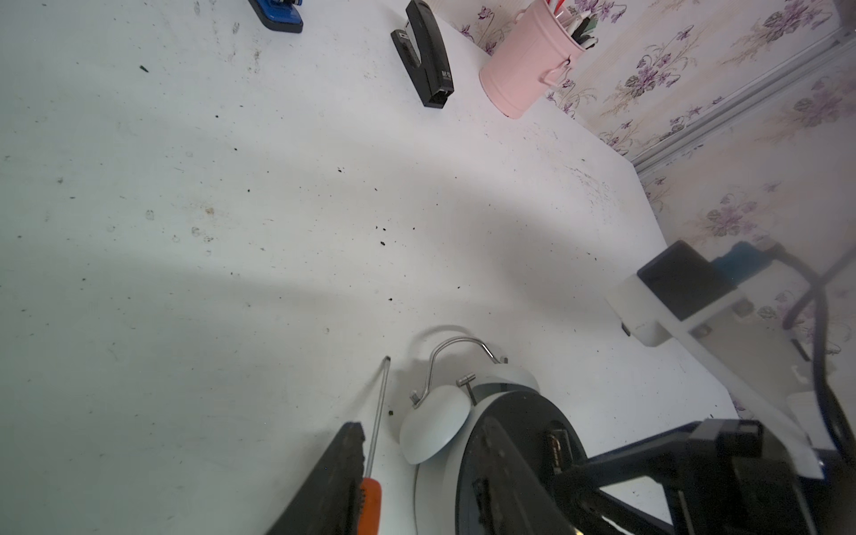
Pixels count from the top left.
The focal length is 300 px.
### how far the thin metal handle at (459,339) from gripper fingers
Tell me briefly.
Estimated at 157 mm.

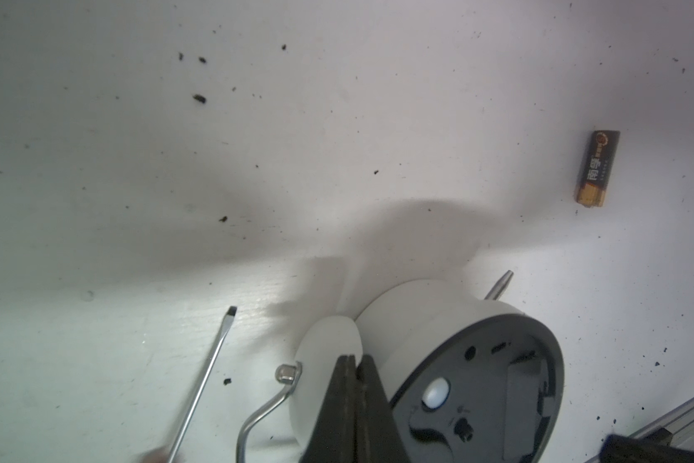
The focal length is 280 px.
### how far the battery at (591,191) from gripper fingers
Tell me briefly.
Estimated at 202 mm.

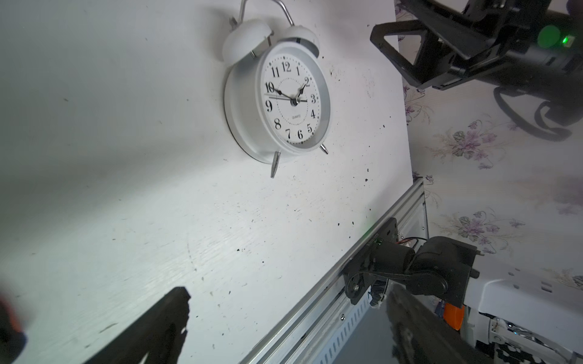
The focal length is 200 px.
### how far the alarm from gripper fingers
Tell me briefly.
Estimated at 170 mm.

